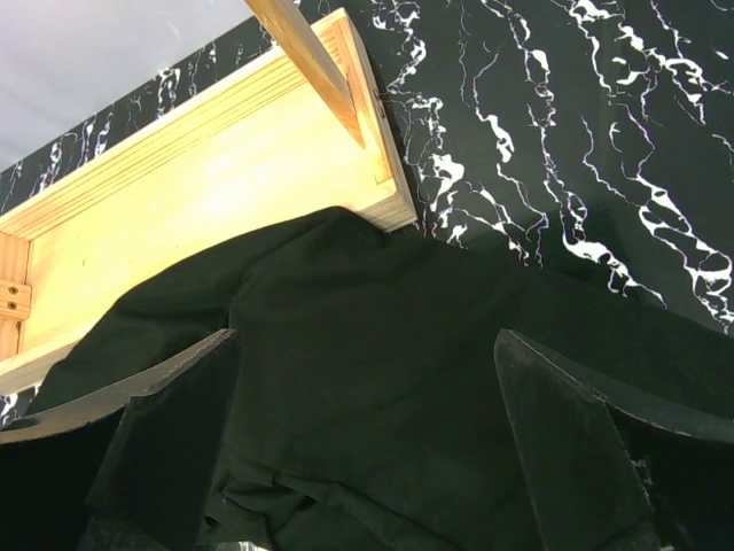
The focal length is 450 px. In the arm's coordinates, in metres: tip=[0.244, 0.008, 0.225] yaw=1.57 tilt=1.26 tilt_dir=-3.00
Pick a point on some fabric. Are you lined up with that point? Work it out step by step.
Fabric: at (368, 436)
Where the gripper would land if lowered straight down: (485, 397)
Error right in the picture: about -0.084 m
Error up in the picture: about -0.025 m
Picture right, in the arm's axes = (cos(yaw), sin(yaw)) = (cos(1.57), sin(1.57)) = (0.001, 1.000)
Picture up, in the arm's axes = (-sin(yaw), cos(yaw)) = (-1.000, 0.001)
Move = error right * picture right + error up * picture up = -0.084 * (0.001, 1.000) + (-0.025) * (-1.000, 0.001) = (0.025, -0.084) m
Goal = tip + move = (0.244, 0.008) + (0.025, -0.084) = (0.269, -0.076) m
Length of the move = sqrt(0.025^2 + (-0.084)^2) = 0.088 m
Lined up (within 0.02 m)? 0.088 >= 0.02, so no
